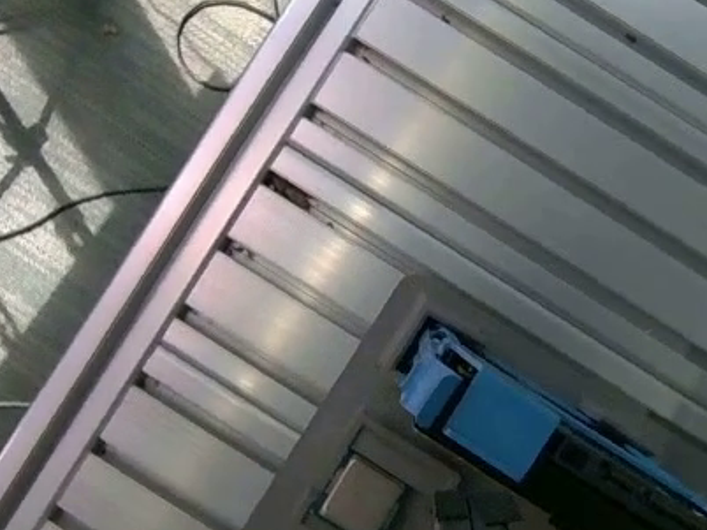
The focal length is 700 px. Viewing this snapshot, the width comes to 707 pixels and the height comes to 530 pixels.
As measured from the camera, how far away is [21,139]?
125.2 cm

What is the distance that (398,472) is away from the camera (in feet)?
1.099

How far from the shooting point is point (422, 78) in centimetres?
35.5

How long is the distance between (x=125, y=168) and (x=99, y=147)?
5.9cm

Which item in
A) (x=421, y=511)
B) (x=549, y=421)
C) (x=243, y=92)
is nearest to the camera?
(x=549, y=421)

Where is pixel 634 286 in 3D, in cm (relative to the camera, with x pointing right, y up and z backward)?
(14.2, -1.1, -34.3)

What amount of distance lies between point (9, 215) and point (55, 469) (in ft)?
3.294

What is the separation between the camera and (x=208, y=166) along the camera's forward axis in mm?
363

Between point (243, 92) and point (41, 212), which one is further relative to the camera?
point (41, 212)

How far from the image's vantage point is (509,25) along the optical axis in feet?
1.154

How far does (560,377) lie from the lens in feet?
1.109

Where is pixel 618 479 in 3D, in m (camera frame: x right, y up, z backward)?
(0.075, -0.061, -0.192)

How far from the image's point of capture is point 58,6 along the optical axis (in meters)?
1.250

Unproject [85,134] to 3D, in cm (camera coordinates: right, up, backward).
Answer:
(-45.7, 22.4, -124.3)

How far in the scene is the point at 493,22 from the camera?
1.157ft

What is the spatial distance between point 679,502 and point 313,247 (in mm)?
212

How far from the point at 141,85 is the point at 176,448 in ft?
3.281

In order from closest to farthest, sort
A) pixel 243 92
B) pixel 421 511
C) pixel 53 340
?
pixel 421 511
pixel 243 92
pixel 53 340

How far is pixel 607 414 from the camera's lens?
33.3 cm

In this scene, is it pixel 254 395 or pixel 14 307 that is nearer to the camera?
pixel 254 395

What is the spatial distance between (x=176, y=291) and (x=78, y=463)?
0.332ft

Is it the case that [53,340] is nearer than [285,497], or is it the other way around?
[285,497]
